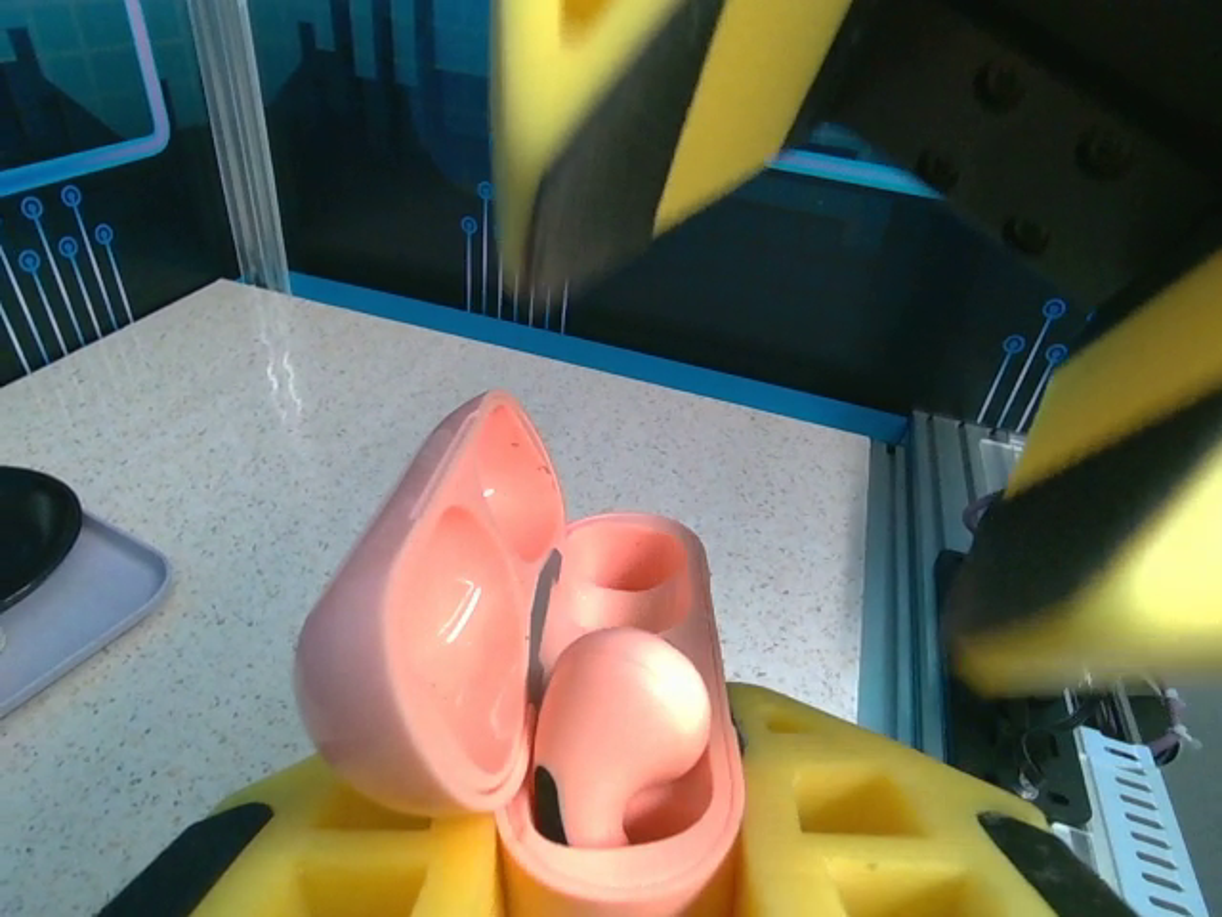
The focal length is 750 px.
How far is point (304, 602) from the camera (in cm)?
45.7
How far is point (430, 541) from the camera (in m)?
0.065
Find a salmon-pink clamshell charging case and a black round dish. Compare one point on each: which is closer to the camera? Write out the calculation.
Salmon-pink clamshell charging case: pixel (413, 650), depth: about 5.8 cm
Black round dish: pixel (41, 507), depth: about 47.4 cm
Depths: 5.8 < 47.4
Closer to the camera: salmon-pink clamshell charging case
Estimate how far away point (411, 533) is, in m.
0.064
